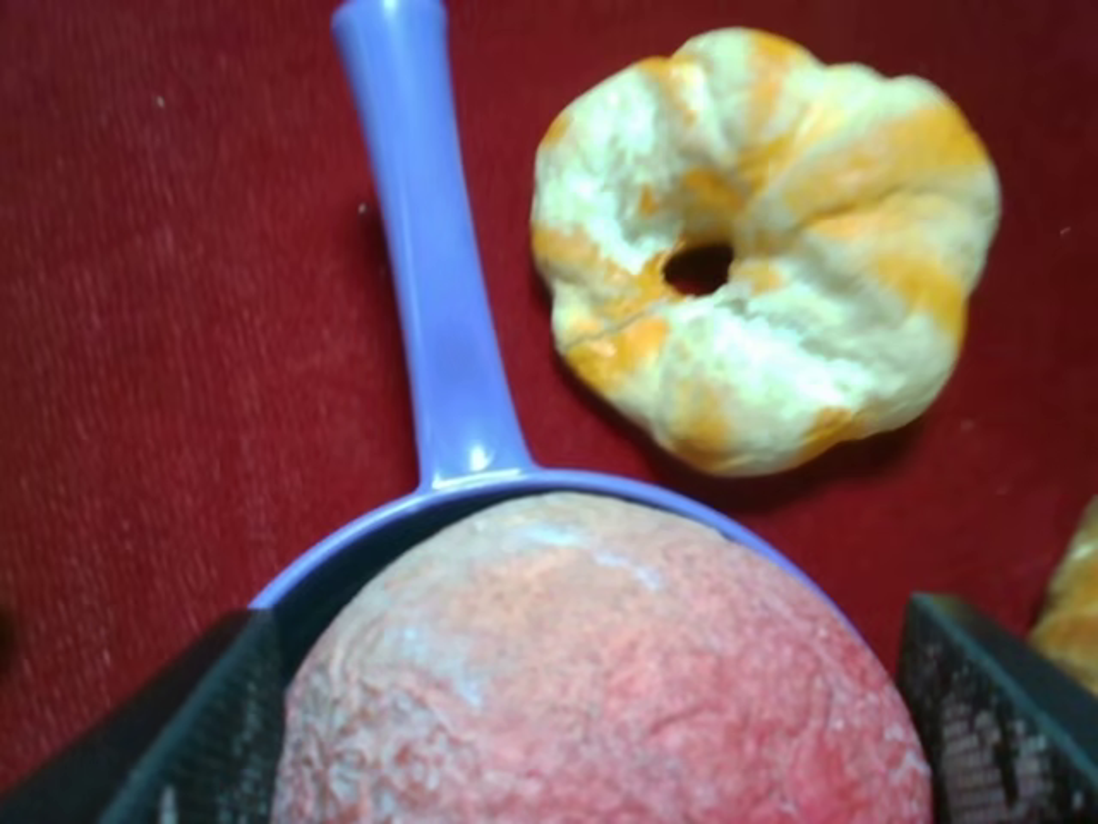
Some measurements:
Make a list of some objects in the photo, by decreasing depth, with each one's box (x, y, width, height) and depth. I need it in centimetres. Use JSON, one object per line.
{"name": "yellow brown toy bread", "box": [532, 29, 468, 447], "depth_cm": 23.9}
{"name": "purple toy pan", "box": [252, 0, 575, 678], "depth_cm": 20.6}

